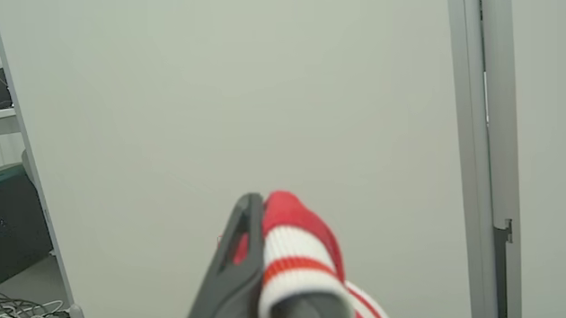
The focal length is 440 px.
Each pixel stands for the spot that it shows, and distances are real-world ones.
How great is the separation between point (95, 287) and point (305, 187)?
0.678 m

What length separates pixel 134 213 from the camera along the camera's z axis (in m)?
0.950

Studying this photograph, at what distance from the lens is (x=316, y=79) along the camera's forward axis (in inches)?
26.83

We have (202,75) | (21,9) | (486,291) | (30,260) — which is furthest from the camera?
(30,260)

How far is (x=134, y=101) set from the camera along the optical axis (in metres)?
0.874

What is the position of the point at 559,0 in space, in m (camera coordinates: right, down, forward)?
(0.318, -0.183, 0.517)

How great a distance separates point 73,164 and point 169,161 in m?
0.299

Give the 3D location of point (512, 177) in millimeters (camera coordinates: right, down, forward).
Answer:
(301, 24, 581)

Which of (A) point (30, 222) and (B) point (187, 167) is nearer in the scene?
(B) point (187, 167)

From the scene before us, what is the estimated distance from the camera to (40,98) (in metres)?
1.014

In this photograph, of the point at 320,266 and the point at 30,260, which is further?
the point at 30,260

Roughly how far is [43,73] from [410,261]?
875 mm

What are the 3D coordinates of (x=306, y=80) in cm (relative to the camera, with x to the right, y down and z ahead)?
(3.6, -12.1, 69.0)

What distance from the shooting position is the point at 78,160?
99.6cm

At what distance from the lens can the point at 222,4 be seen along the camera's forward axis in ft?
2.400

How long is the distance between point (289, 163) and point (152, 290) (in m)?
0.488

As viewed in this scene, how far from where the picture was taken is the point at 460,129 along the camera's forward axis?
60.1 centimetres

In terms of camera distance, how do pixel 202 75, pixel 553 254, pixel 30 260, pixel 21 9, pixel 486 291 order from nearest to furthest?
pixel 553 254, pixel 486 291, pixel 202 75, pixel 21 9, pixel 30 260

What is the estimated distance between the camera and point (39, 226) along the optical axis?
91.37 inches

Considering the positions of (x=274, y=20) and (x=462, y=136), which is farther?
(x=274, y=20)

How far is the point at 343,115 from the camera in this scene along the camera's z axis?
0.674m

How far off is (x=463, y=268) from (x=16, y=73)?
1031 millimetres

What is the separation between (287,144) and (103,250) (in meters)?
0.580
